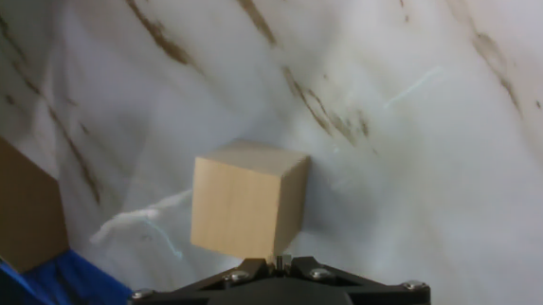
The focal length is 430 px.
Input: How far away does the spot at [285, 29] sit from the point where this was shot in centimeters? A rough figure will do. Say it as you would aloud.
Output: Twenty-nine centimetres.
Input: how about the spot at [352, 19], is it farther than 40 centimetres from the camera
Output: No.
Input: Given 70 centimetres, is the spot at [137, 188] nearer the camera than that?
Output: Yes.
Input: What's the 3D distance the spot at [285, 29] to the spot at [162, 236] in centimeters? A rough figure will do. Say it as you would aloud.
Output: Twenty-one centimetres.
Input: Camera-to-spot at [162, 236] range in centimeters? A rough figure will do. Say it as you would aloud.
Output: Thirty-eight centimetres.
